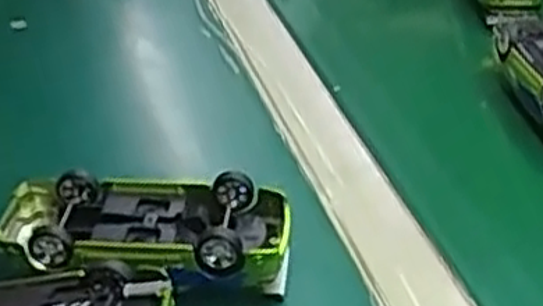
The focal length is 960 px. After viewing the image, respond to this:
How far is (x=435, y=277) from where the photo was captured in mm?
447

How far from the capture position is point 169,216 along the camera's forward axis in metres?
0.434

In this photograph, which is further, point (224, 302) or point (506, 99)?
point (506, 99)

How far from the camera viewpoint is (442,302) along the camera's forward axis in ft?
1.423

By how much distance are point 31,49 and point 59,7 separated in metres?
0.058

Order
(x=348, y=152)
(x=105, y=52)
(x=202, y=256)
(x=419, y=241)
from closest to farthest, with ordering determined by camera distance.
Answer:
1. (x=202, y=256)
2. (x=419, y=241)
3. (x=348, y=152)
4. (x=105, y=52)

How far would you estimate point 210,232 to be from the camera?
0.411m

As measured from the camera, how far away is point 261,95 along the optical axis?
1.951 feet

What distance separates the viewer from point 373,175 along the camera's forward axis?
0.511 meters

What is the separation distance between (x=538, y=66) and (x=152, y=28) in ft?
0.879

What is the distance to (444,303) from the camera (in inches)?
16.99

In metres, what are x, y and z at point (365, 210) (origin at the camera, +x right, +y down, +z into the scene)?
(0.049, 0.030, 0.500)

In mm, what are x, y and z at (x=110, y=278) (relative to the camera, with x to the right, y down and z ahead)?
(-63, 50, 377)

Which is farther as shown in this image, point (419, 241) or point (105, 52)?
point (105, 52)

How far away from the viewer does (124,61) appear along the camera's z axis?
2.128 ft

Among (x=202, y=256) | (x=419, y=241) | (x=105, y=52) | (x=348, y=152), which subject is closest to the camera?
(x=202, y=256)

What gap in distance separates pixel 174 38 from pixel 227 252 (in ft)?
0.899

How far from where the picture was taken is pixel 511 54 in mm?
593

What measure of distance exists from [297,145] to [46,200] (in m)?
0.158

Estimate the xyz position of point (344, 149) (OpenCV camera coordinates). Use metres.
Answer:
(0.041, -0.002, 0.531)

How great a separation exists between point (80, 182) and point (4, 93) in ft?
0.553

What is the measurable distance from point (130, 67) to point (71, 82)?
0.043 meters
